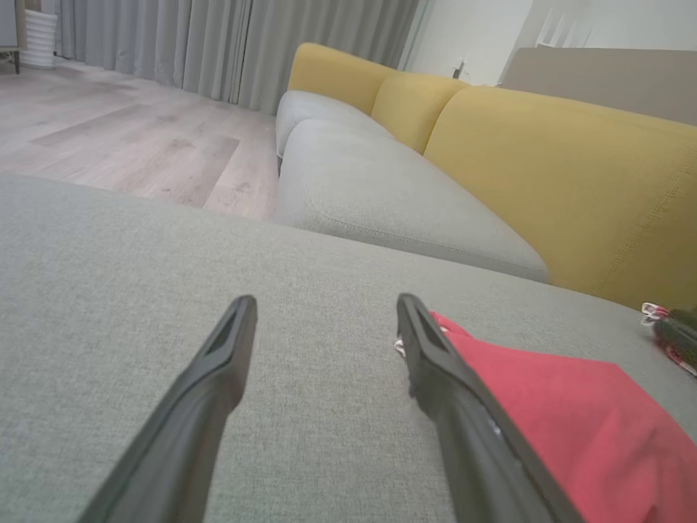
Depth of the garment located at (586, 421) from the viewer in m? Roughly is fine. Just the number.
0.2
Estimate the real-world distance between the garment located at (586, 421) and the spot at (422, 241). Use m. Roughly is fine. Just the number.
0.5
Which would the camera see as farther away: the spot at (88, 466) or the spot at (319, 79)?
spot at (319, 79)
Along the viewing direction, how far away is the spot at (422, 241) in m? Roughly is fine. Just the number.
0.7
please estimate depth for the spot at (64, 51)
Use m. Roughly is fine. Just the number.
2.9
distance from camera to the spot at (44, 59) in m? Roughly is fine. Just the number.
2.4
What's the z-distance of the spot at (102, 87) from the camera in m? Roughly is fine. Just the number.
2.4
